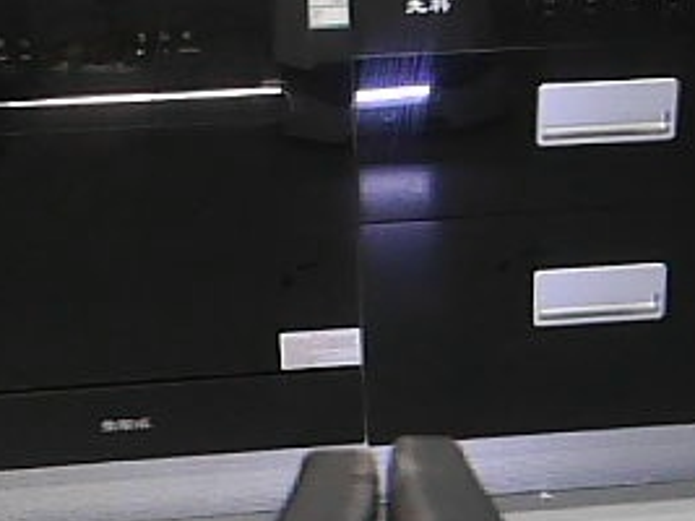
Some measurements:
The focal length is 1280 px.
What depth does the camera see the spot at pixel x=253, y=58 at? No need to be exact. Approximately 1.4 meters
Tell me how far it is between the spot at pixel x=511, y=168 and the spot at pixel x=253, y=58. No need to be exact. Approximately 0.3 meters
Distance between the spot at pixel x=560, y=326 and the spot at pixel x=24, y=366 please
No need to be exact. Approximately 0.7 meters
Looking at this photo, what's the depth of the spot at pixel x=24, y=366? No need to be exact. Approximately 1.6 meters
